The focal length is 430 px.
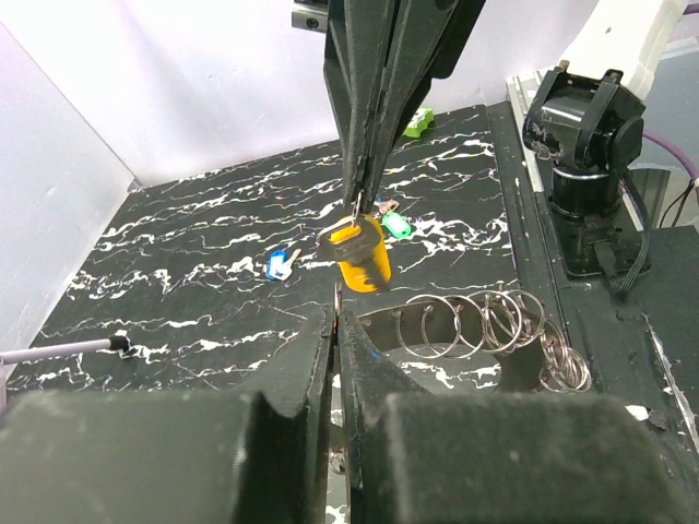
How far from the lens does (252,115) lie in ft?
2.435

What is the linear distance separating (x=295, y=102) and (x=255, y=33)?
12.0cm

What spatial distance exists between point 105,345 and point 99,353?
50mm

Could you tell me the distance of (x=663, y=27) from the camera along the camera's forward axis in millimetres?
339

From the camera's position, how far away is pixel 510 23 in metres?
0.592

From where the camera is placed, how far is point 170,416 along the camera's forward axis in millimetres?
32

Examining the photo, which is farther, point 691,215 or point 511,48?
point 511,48

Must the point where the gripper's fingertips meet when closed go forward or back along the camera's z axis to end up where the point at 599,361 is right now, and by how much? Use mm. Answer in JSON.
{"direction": "forward", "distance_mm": 206}

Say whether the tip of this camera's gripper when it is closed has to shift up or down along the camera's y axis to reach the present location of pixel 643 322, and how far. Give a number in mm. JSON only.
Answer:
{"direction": "down", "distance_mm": 31}

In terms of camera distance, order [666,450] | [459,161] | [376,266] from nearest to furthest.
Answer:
[666,450] < [376,266] < [459,161]

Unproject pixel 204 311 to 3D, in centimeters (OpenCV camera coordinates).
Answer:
(-17.9, 6.0, 56.0)

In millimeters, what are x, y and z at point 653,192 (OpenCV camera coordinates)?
(327, -76, 443)

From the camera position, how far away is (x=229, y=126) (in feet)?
2.512

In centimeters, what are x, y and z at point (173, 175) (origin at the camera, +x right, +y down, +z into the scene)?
(-34.7, -18.6, 87.9)

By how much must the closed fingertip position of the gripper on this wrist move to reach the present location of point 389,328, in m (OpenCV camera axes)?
(0.051, 0.047, 0.294)

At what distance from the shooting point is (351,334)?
114 mm

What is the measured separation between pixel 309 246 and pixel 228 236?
0.153 meters

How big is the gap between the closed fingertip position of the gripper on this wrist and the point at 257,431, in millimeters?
107

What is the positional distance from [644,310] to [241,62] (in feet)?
2.073

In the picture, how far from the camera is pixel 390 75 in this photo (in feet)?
0.495

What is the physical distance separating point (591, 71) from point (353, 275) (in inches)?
12.08

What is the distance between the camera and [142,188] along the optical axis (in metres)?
0.870

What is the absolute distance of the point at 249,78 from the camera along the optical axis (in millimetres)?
690

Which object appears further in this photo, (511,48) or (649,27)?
(511,48)

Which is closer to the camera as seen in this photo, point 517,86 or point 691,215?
point 691,215

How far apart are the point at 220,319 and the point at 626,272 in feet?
1.466

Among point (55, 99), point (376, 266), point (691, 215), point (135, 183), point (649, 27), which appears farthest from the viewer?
point (135, 183)
